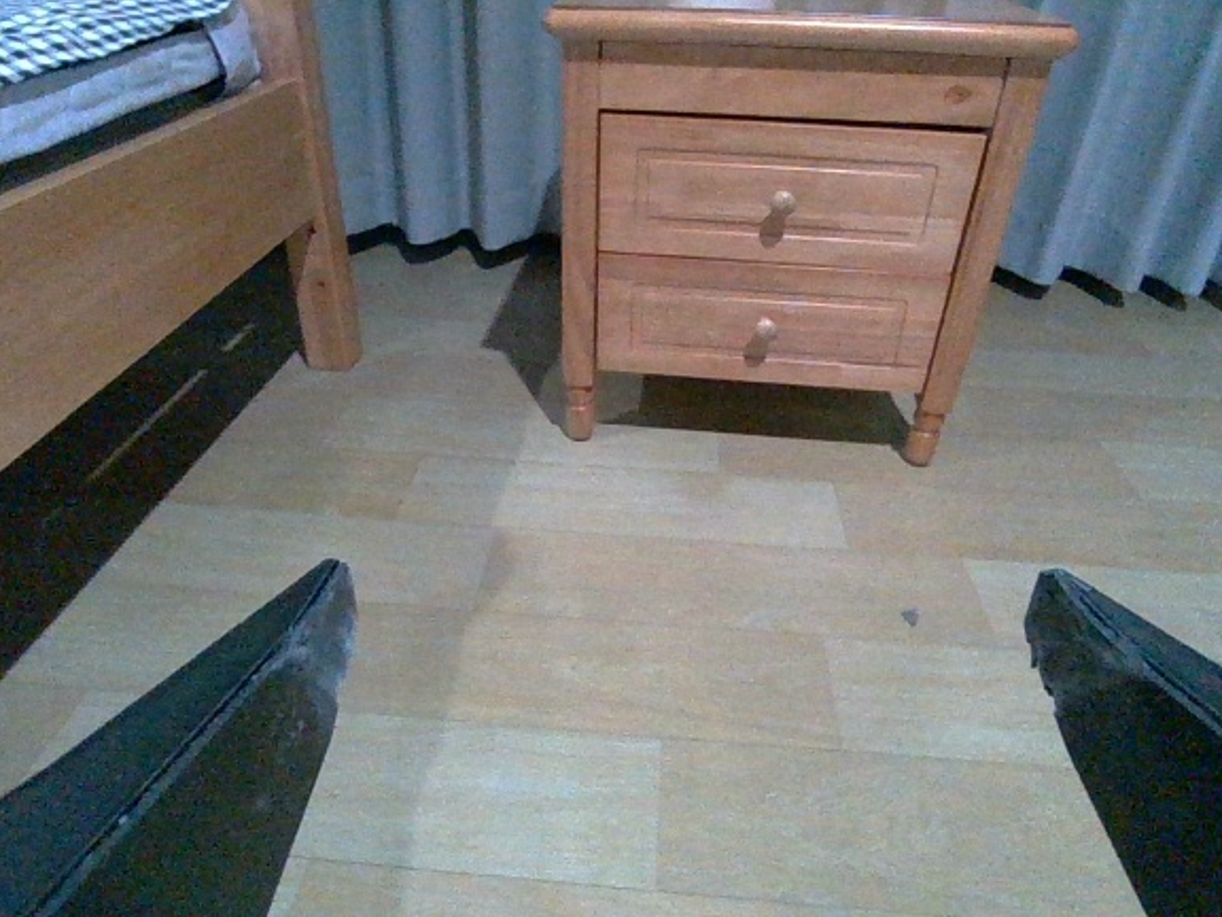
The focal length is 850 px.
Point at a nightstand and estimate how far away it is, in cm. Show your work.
Position in the image: (794, 162)
Endpoints: (562, 198), (1002, 231)
Span in the image = √((1002 - 562)² + (231 - 198)²) = 441 px
Actual span ≈ 42.7 cm
Distance = focal length · actual span / span in the image = 850 · 42.7 / 441 = 82.3 cm
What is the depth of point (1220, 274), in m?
1.38
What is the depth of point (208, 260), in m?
0.77
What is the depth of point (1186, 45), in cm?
115.5
